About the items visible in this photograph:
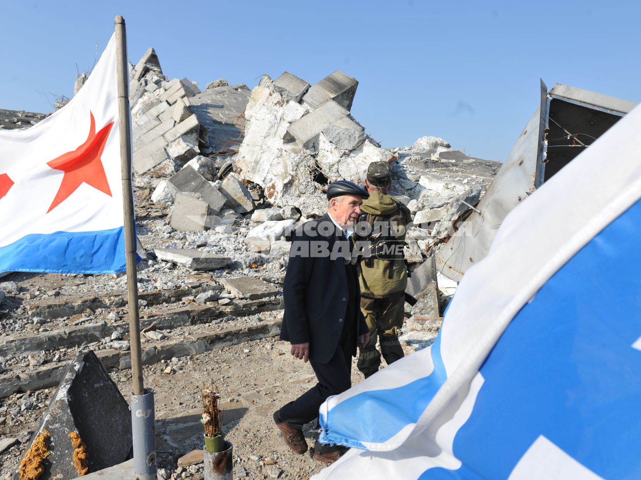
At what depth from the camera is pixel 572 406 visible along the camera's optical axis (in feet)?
3.42

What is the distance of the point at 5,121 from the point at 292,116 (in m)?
18.4

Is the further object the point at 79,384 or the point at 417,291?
the point at 417,291

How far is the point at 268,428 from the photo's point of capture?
12.1ft

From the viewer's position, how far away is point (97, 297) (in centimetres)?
573

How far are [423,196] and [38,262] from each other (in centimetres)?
667

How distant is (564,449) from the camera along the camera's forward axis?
3.34 feet

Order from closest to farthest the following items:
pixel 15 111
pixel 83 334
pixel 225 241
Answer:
pixel 83 334 → pixel 225 241 → pixel 15 111

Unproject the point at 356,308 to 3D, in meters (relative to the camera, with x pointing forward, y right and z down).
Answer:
(3.36, 0.26, 0.49)

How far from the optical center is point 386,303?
4.18 metres

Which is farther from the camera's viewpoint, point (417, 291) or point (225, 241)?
point (225, 241)

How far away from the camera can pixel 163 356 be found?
16.0 feet

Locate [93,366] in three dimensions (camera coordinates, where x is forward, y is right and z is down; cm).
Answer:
(338, -161, 90)

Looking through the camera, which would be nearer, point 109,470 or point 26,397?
point 109,470

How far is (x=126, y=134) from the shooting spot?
271 centimetres

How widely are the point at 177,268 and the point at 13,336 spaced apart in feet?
8.12

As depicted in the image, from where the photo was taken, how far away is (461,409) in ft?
4.19

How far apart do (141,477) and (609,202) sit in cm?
286

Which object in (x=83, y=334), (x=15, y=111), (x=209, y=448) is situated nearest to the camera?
(x=209, y=448)

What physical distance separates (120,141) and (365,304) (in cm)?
239

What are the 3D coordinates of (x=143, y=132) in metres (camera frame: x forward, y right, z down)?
(13.78, -5.12, -3.12)

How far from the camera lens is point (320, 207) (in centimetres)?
884

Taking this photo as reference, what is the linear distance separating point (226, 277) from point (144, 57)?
18240 mm
